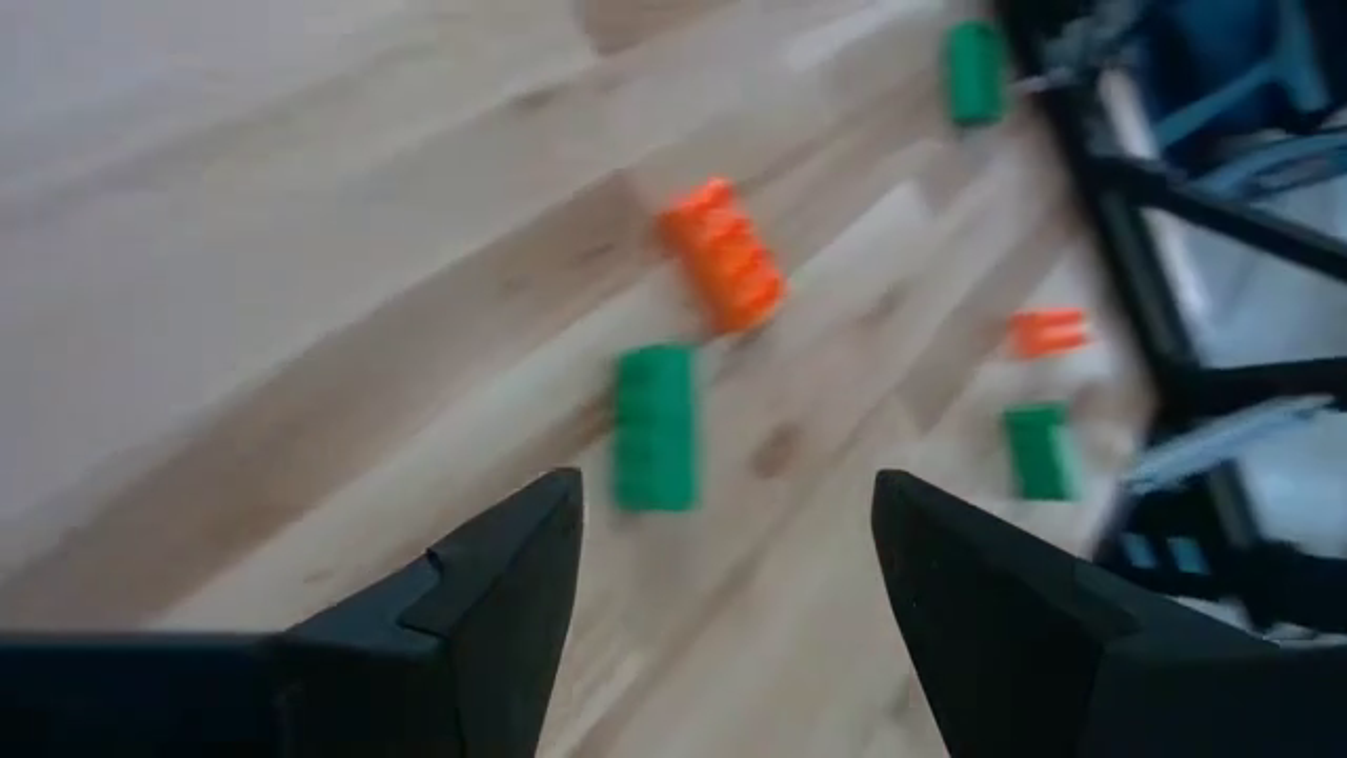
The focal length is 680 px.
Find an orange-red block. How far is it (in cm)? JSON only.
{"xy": [708, 228], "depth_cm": 29.5}
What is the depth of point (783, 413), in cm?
33.6
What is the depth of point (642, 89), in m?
0.30
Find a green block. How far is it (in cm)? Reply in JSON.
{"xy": [657, 371], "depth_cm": 26.4}
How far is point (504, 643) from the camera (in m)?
0.07
